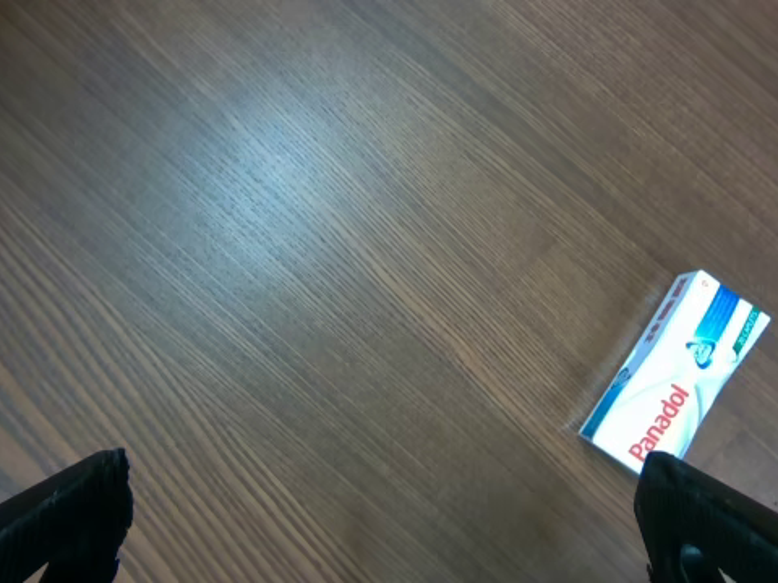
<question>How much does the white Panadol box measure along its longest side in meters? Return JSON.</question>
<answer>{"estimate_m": 0.118}</answer>
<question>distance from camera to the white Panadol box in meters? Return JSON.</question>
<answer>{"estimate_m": 0.300}</answer>
